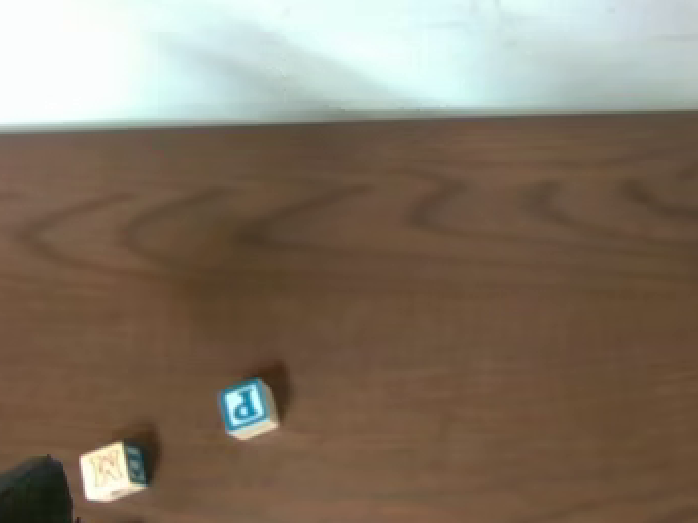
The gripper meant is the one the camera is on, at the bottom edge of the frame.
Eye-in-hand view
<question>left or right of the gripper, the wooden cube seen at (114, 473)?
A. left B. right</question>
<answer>A</answer>
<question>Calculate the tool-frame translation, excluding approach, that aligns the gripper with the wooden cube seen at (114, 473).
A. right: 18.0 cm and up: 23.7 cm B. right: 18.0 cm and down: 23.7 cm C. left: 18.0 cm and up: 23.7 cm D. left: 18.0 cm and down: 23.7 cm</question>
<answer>D</answer>
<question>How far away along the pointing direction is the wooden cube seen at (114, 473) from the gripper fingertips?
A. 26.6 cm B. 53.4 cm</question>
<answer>A</answer>
